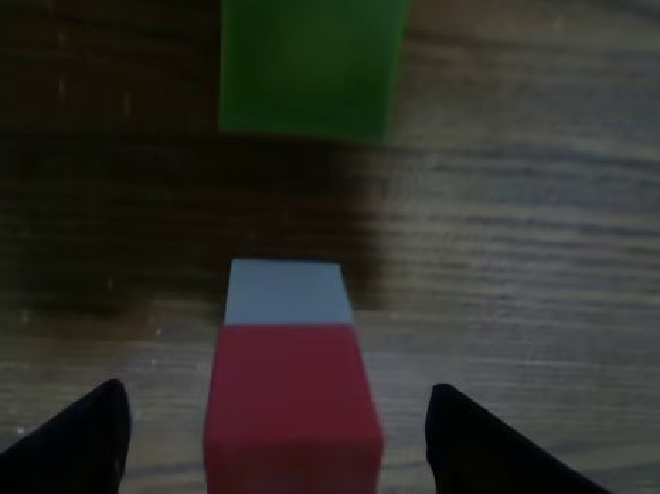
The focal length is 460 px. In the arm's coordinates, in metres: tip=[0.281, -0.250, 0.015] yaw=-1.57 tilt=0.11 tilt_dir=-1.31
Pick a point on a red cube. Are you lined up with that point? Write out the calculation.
Red cube: pixel (293, 423)
Spot straight below the gripper: (273, 335)
Offset right in the picture ≈ 0.002 m
Offset up in the picture ≈ 0.022 m, after correcting for the viewing angle (in raw pixels, the point is below the landing spot)
Picture right, in the arm's axes = (cos(yaw), sin(yaw)) = (cos(-1.57), sin(-1.57)) = (0.001, -1.000)
Picture up, in the arm's axes = (-sin(yaw), cos(yaw)) = (1.000, 0.001)
Move = offset right × picture right + offset up × picture up = 0.002 × (0.001, -1.000) + 0.022 × (1.000, 0.001) = (0.022, -0.002) m
Target = tip + move = (0.281, -0.250) + (0.022, -0.002) = (0.303, -0.252) m
Length of the move = √(0.022² + (-0.002)²) = 0.022 m
Lined up (within 0.02 m)? 0.022 ≥ 0.02, so no
